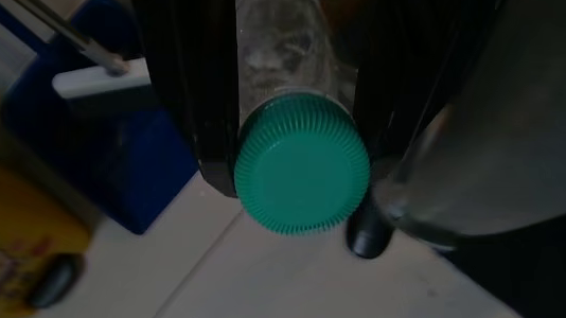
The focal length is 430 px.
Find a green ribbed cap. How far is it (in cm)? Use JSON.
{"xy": [303, 169], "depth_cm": 8.4}
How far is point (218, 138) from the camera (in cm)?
7.7
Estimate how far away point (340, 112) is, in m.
0.081
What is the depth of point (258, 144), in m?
0.081
